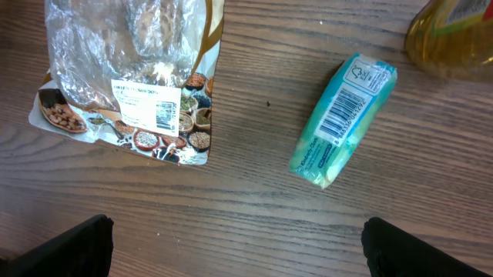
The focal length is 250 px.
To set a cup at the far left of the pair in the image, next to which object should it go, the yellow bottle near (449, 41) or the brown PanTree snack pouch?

the brown PanTree snack pouch

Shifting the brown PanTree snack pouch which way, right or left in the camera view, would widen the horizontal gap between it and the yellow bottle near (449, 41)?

left

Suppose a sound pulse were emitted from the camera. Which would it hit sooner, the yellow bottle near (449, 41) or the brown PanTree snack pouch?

the yellow bottle

